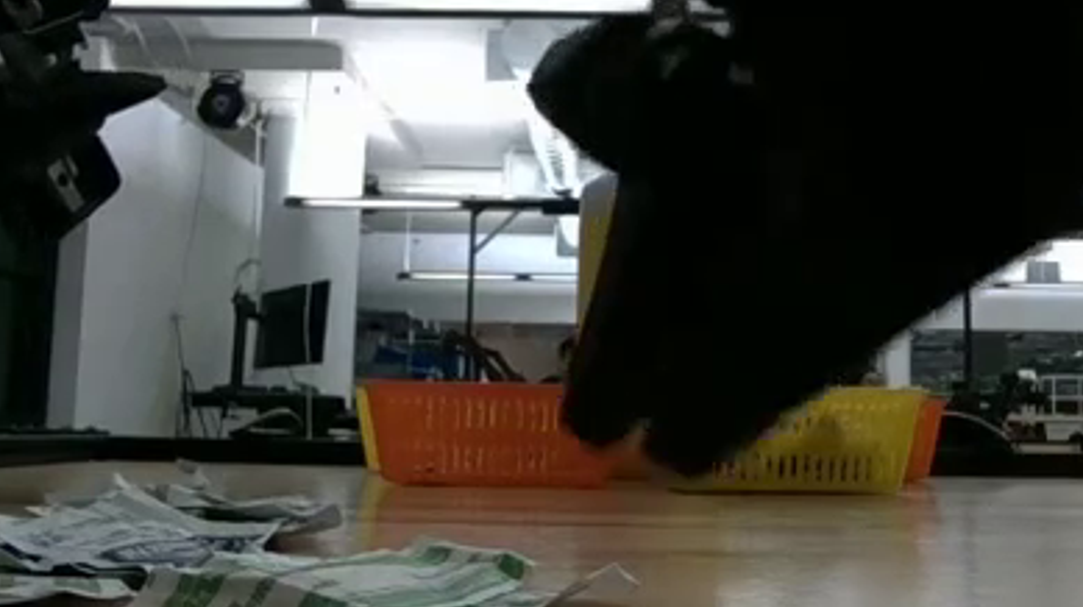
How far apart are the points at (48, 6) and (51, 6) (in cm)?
0.1
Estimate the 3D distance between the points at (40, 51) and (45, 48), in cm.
0.4
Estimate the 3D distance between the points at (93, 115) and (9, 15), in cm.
9.1
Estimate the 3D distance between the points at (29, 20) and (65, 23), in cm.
1.9
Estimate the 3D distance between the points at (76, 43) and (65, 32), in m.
0.007
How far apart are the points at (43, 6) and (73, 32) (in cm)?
2.0
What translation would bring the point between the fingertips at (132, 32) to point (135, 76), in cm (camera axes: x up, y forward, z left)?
-1.1, 1.7, 0.8
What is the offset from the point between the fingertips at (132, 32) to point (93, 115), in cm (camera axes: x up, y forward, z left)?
-2.7, 1.6, 2.3
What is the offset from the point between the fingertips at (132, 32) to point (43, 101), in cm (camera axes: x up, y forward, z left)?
-2.1, 1.8, 4.5
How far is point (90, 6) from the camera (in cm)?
41.4
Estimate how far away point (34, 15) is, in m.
0.40
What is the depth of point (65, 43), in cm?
41.9
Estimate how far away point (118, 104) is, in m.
0.35
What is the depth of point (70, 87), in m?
0.36
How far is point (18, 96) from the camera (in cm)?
36.4
